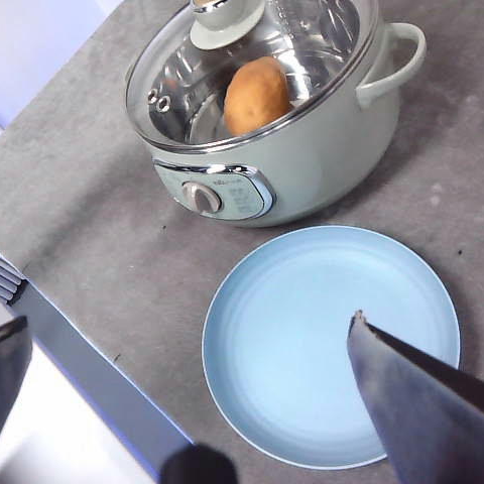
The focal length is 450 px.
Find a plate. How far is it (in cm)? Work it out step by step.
Location: (330, 344)
Endpoints: (246, 441), (403, 245)
Apparent size = √((403 - 246)² + (441 - 245)²) = 251 px
Real size ≈ 20.0 cm
Depth = focal length · real size / apparent size = 450 · 20.0 / 251 = 35.9 cm
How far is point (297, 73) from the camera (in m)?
0.487
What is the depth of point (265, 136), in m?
0.351
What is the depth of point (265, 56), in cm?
45.7
